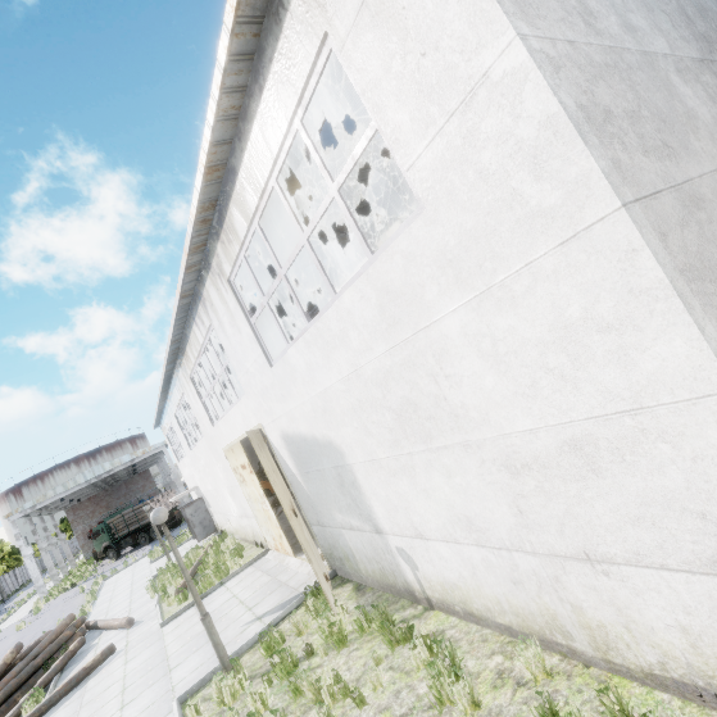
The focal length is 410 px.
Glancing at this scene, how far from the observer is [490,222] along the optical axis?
335cm

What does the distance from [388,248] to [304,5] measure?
259 cm

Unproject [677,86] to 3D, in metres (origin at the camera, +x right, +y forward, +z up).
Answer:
(3.24, 3.96, 2.76)

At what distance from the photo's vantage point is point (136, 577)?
24714 mm

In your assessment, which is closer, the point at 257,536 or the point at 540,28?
the point at 540,28

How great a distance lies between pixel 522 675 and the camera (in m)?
4.76

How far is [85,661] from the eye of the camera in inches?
555

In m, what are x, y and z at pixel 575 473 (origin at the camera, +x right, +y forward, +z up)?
(1.92, 3.65, -1.02)

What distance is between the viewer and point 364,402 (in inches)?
239

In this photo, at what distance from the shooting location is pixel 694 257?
111 inches

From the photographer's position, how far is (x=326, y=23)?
391 centimetres

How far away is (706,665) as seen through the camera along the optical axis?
133 inches

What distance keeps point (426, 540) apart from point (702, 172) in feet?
17.9

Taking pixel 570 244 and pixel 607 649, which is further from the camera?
pixel 607 649

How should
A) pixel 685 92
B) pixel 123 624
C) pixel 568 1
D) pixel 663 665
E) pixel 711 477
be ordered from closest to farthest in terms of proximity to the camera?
1. pixel 711 477
2. pixel 568 1
3. pixel 663 665
4. pixel 685 92
5. pixel 123 624

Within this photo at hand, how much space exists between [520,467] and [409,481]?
6.85 feet

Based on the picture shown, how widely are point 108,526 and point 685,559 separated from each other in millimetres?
47574

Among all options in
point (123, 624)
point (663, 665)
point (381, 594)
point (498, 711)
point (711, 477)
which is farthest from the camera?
point (123, 624)

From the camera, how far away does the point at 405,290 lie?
14.7 ft

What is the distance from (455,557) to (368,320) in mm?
3441

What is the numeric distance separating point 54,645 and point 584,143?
70.8 ft

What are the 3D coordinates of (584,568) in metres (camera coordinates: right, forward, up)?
(2.16, 3.99, -2.01)

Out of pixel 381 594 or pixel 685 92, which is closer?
pixel 685 92
